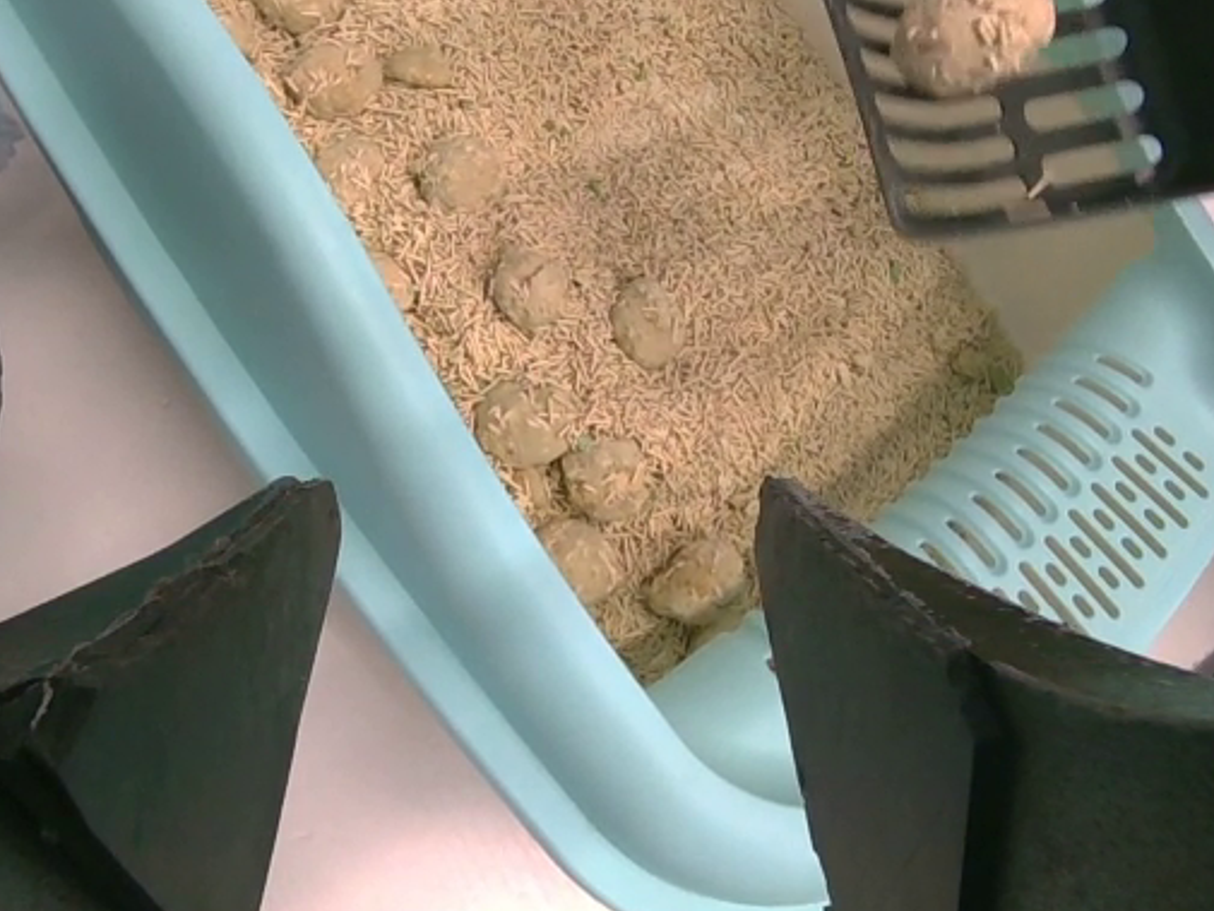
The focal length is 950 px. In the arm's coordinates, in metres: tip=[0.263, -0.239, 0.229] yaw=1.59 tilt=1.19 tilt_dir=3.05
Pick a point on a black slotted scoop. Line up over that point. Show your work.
Black slotted scoop: at (1150, 104)
Spot straight below the gripper: (446, 559)
Gap right in the picture ≈ 0.169 m
Gap up in the picture ≈ 0.117 m
Picture right, in the arm's axes = (cos(yaw), sin(yaw)) = (cos(1.59), sin(1.59)) = (-0.019, 1.000)
Picture up, in the arm's axes = (-sin(yaw), cos(yaw)) = (-1.000, -0.019)
Move = gap right * picture right + gap up * picture up = 0.169 * (-0.019, 1.000) + 0.117 * (-1.000, -0.019) = (-0.120, 0.167) m
Goal = tip + move = (0.263, -0.239) + (-0.120, 0.167) = (0.143, -0.072) m
Distance to move = sqrt((-0.120)^2 + 0.167^2) = 0.206 m
Lined up before moving (within 0.02 m)? 0.206 >= 0.02, so no
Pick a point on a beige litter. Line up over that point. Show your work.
Beige litter: at (679, 145)
Spot straight below the gripper: (446, 559)
Gap right in the picture ≈ 0.108 m
Gap up in the picture ≈ 0.187 m
Picture right, in the arm's axes = (cos(yaw), sin(yaw)) = (cos(1.59), sin(1.59)) = (-0.019, 1.000)
Picture up, in the arm's axes = (-sin(yaw), cos(yaw)) = (-1.000, -0.019)
Move = gap right * picture right + gap up * picture up = 0.108 * (-0.019, 1.000) + 0.187 * (-1.000, -0.019) = (-0.189, 0.104) m
Goal = tip + move = (0.263, -0.239) + (-0.189, 0.104) = (0.074, -0.135) m
Distance to move = sqrt((-0.189)^2 + 0.104^2) = 0.216 m
Lined up before moving (within 0.02 m)? 0.216 >= 0.02, so no
